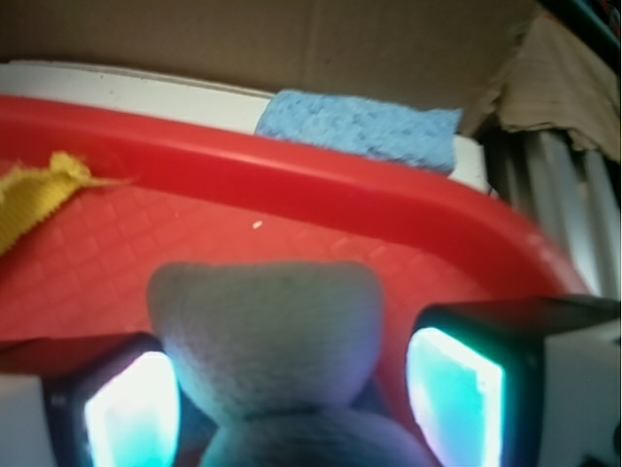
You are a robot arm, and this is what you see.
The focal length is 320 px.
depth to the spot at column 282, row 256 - 10 cm
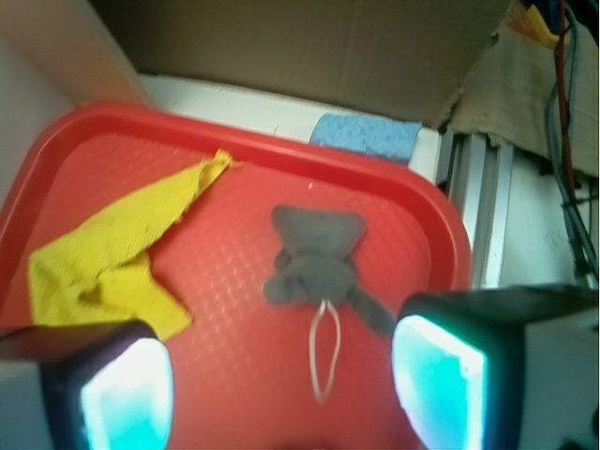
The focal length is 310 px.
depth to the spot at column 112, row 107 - 22 cm
